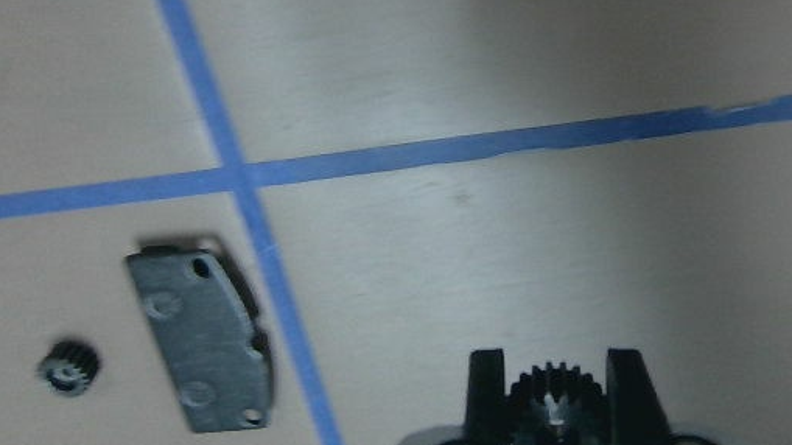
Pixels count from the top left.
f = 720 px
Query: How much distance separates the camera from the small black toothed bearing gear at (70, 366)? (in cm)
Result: approximately 29.7 centimeters
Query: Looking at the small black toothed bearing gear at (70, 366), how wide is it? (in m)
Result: approximately 0.021 meters
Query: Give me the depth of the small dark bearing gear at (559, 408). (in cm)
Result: approximately 14.2 centimeters
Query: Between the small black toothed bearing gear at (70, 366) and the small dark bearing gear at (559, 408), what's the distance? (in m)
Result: approximately 0.248 meters
